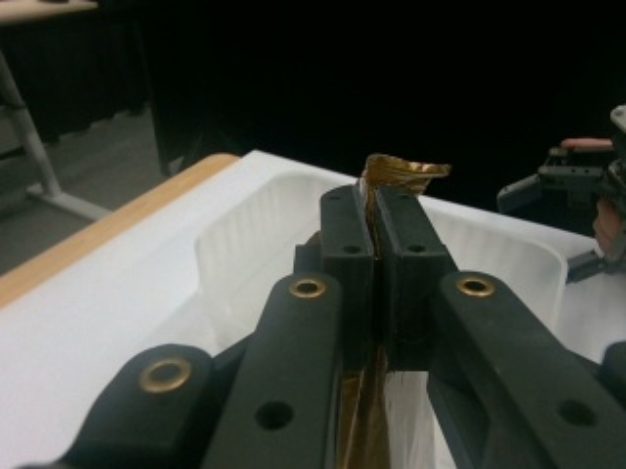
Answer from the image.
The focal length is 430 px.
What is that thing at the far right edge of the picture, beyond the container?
Another gripper, with a hand partly visible

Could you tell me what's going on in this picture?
A dark robotic gripper is pinching a shiny, gold-brown wrapper-like item over a whitish plastic container on a white tabletop, with another gripper partly visible at the right.

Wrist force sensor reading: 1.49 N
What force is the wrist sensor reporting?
1.49 N

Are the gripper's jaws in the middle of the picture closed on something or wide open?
They are closed on a thin, shiny item.

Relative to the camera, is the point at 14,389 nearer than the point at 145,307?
Yes

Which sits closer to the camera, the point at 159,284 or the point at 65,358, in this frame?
point at 65,358

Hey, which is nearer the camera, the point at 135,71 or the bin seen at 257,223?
bin seen at 257,223

